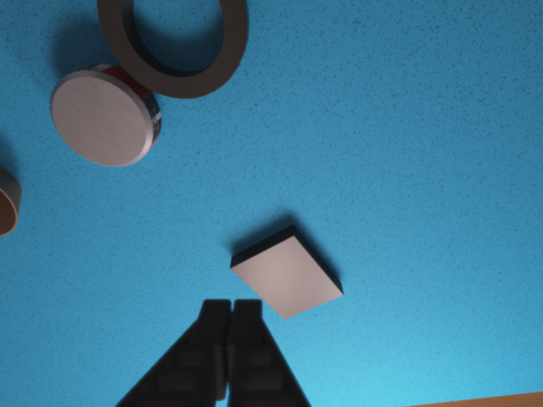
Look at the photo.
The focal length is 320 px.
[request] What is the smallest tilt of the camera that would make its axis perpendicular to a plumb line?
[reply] About 56 degrees.
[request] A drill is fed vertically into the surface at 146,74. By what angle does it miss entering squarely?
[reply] About 0 degrees.
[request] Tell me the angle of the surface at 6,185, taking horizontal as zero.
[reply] About 63 degrees.
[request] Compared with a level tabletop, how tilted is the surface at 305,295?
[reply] About 0 degrees.
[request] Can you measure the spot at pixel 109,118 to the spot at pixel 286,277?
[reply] About 256 mm.
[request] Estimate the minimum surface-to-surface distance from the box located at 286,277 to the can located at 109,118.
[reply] About 162 mm.
